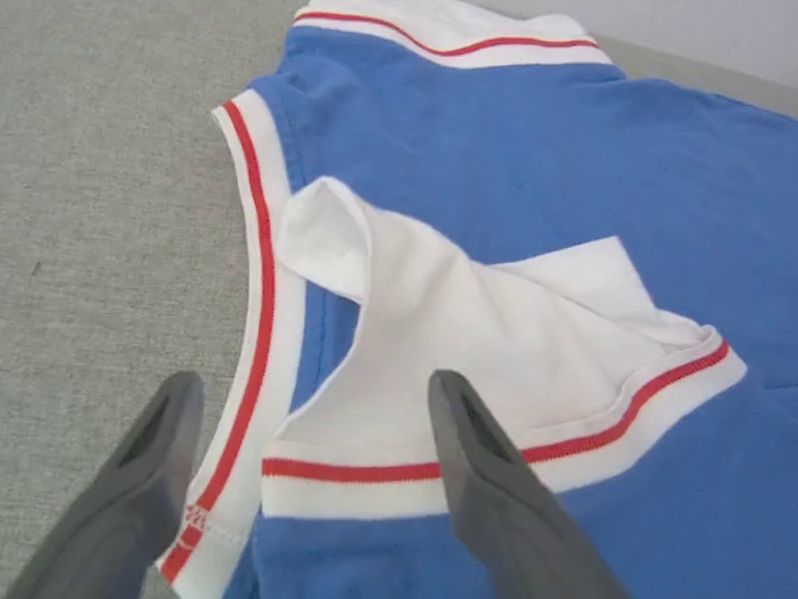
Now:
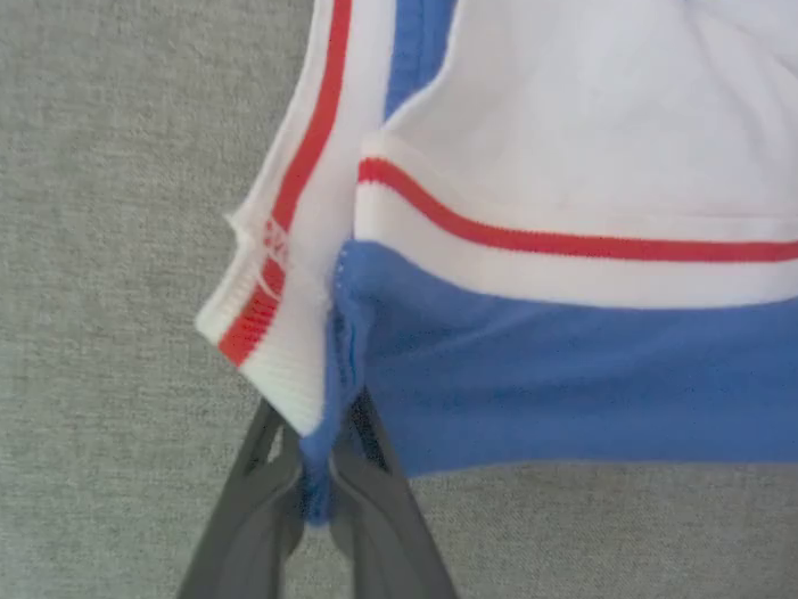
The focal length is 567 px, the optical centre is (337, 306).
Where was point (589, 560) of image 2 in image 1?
out of view
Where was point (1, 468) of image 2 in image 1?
out of view
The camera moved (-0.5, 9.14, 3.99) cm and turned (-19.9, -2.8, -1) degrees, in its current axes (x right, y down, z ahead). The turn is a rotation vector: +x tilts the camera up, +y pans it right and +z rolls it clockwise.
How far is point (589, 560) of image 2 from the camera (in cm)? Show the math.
Same point in image 1: out of view, so can't triangulate
Estimated depth: about 14.3 cm
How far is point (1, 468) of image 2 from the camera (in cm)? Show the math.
Same point in image 1: out of view, so can't triangulate
Estimated depth: about 12.2 cm
